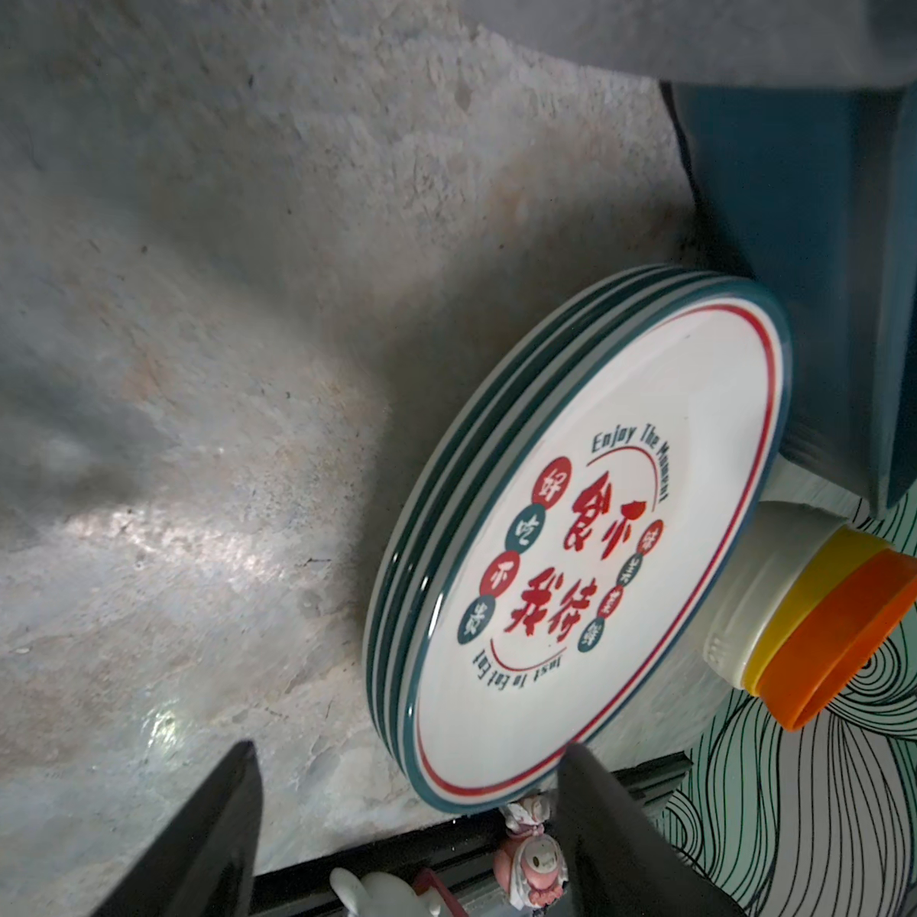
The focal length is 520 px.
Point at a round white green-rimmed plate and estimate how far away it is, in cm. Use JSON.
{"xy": [630, 472], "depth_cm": 19.6}
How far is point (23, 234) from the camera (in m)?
0.085
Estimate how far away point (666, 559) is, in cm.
25.0
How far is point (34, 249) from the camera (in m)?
0.087
